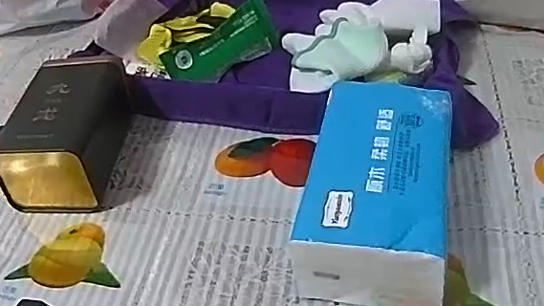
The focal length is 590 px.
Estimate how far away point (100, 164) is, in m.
0.417
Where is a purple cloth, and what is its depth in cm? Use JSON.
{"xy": [253, 96], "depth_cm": 46.2}
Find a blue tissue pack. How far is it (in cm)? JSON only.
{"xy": [370, 225], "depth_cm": 32.1}
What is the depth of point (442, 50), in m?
0.496
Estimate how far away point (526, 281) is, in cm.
35.0
